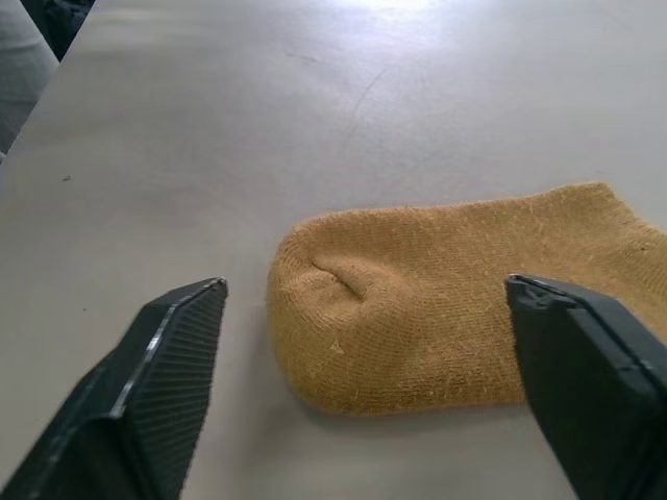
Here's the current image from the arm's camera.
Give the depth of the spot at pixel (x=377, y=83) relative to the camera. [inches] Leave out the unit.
9.2
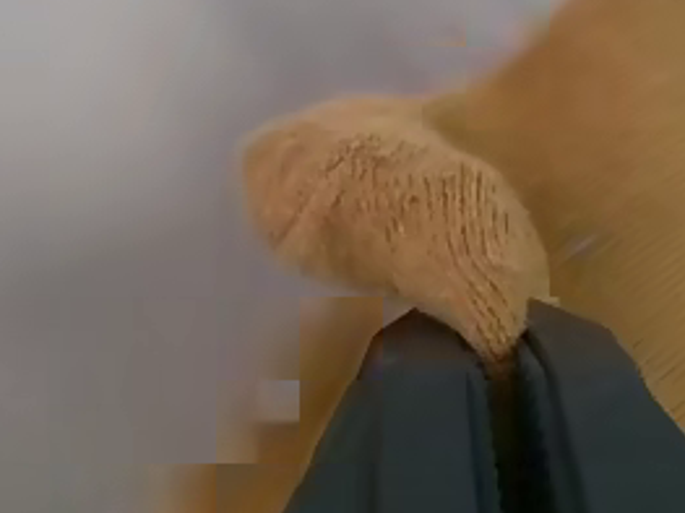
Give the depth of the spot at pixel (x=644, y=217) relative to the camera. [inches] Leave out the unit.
5.6
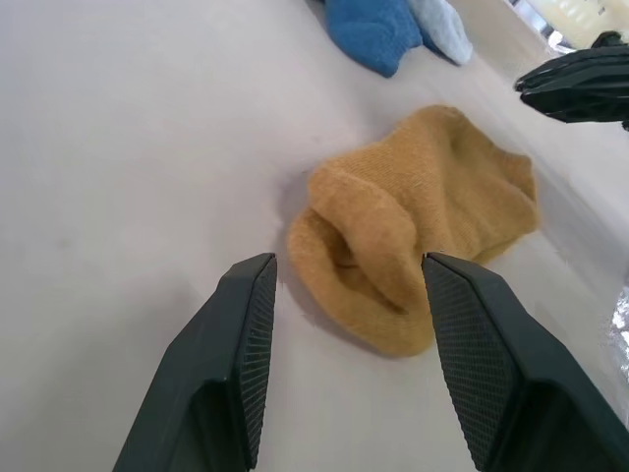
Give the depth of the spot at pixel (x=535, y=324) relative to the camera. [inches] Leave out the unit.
2.6
